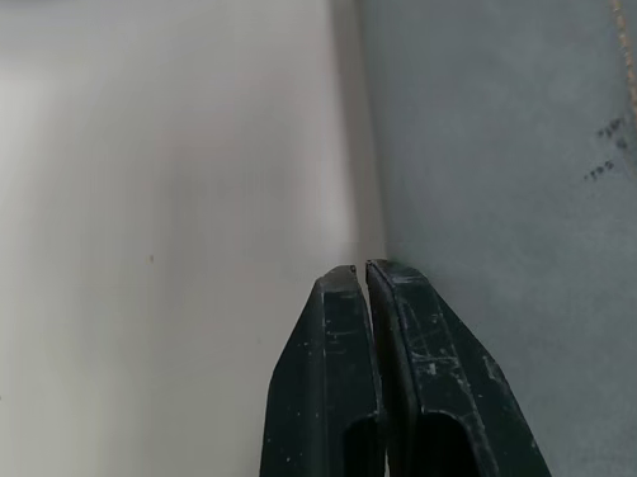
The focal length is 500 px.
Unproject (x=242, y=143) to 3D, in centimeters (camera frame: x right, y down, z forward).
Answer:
(-2.2, -2.7, 14.2)

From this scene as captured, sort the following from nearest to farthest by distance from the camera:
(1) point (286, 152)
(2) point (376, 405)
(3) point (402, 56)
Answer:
(2) point (376, 405)
(3) point (402, 56)
(1) point (286, 152)

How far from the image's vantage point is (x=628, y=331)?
0.08m

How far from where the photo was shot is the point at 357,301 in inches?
3.17

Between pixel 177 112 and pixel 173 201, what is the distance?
0.092 feet

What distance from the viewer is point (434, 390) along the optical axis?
65 millimetres

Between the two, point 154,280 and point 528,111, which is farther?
point 154,280

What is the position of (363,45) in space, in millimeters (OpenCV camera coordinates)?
(11, -47, 120)

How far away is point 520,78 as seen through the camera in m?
0.10

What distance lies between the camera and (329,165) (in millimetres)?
133

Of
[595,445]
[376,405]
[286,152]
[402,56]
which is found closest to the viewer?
[376,405]

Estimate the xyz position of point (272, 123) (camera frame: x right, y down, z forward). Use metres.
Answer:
(-0.013, -0.032, 0.140)

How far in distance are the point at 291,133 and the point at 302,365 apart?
3.29 inches

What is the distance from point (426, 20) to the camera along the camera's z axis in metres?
0.11

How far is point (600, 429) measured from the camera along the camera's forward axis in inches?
3.34

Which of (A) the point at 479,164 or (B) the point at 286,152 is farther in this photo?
(B) the point at 286,152

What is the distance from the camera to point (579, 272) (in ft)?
0.29

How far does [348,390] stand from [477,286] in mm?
43

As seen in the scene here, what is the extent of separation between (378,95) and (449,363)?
0.07m

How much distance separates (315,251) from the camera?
131mm

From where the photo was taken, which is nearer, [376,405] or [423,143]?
[376,405]

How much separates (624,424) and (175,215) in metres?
0.12

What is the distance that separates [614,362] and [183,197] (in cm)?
11.4
